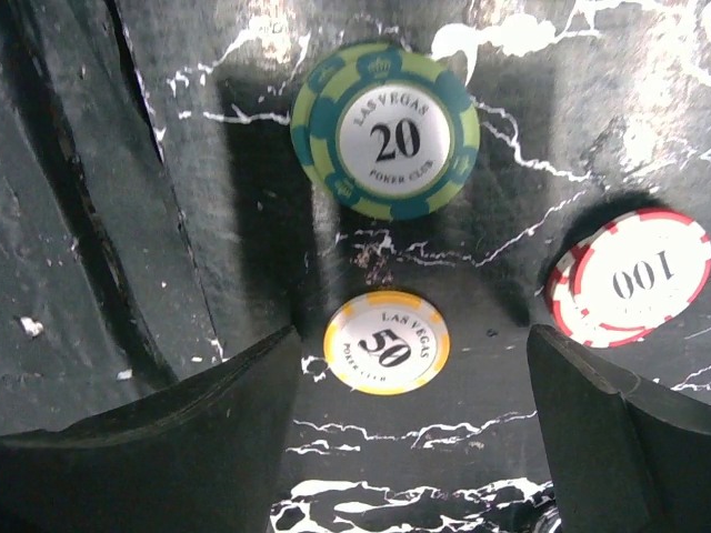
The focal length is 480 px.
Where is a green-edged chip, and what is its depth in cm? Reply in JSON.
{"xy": [392, 117], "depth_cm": 11.1}
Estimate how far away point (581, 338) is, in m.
0.152
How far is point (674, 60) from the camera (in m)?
0.117
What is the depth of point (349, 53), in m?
0.106
